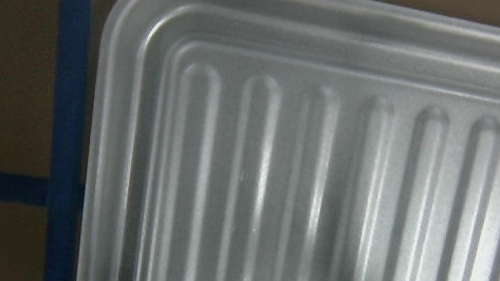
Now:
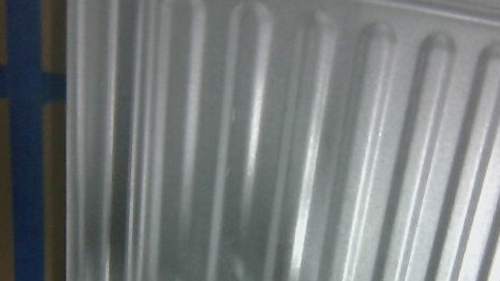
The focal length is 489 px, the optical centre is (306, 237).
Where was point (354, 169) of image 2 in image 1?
[356, 230]
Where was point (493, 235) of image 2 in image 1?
out of view
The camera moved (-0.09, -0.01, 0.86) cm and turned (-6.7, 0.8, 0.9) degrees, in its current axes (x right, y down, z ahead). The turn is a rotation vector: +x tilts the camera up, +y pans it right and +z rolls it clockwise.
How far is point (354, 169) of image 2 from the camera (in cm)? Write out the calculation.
Match in image 1: (356, 230)
Lens distortion: small
With the camera's turn undone = (356, 230) rotated by (6.7, -0.8, -0.9) degrees = (349, 172)
Parallax in x = 349 − 354 = -5 px, too small to triangulate
Estimated depth ≈ 16.7 cm
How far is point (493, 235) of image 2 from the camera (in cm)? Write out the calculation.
Match in image 1: out of view, so can't triangulate
Estimated depth ≈ 18.0 cm
